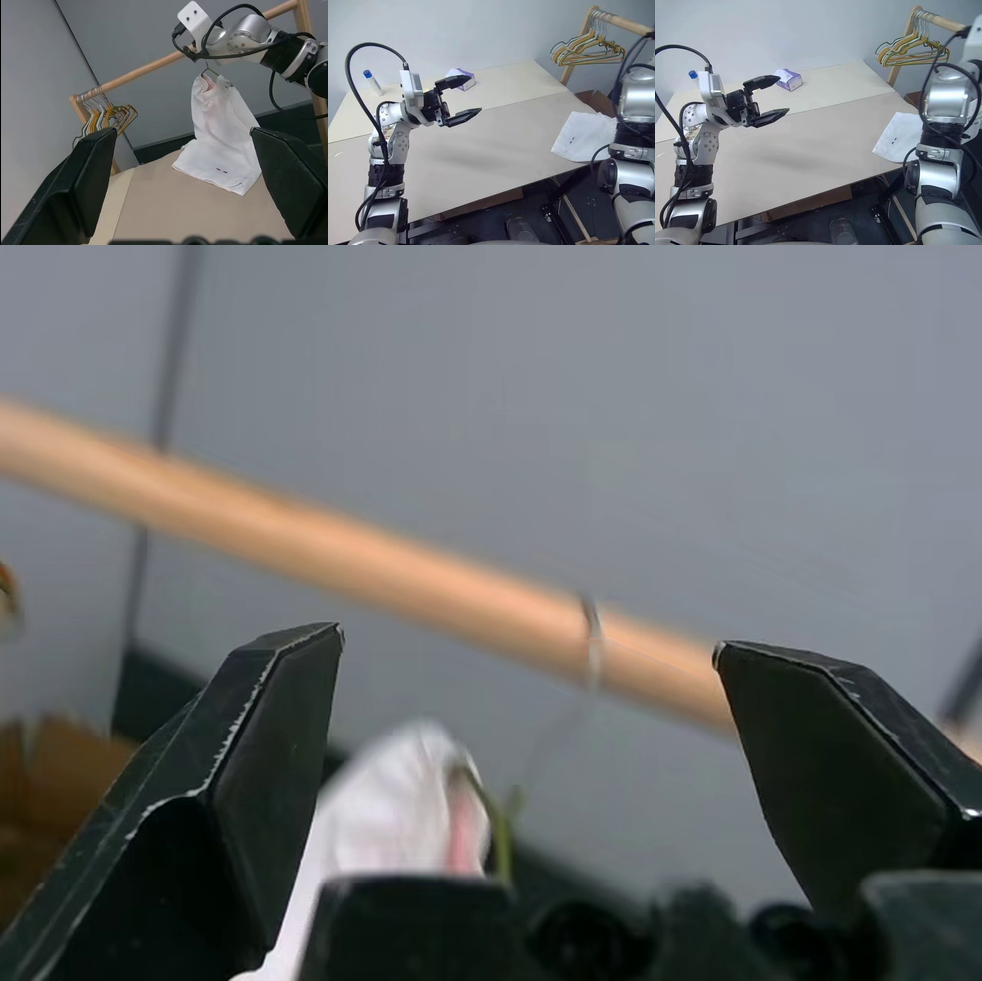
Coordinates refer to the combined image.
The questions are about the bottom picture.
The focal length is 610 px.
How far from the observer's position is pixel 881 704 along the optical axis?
7.2cm

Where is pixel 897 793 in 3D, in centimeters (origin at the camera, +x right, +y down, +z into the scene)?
(4.5, 2.0, 6.5)

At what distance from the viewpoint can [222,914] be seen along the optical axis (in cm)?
6.5

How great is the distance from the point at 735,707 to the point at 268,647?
75mm

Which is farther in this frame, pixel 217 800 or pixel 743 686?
pixel 743 686

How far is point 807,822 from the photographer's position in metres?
0.078

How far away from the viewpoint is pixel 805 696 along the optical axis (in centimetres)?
8.1

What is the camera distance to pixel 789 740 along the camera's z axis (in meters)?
0.085

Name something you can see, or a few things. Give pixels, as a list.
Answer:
- thin wire hanger [499, 835]
- wooden rail [385, 575]

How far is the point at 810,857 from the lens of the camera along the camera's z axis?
7.7 centimetres

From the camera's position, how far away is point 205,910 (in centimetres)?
6.3

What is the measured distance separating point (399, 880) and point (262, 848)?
2.3 cm

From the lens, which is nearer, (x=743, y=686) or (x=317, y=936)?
(x=317, y=936)

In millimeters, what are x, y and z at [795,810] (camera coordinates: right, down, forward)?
(42, 27, 81)

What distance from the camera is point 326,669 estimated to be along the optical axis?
9.7 centimetres

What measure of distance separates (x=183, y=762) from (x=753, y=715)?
0.264 ft
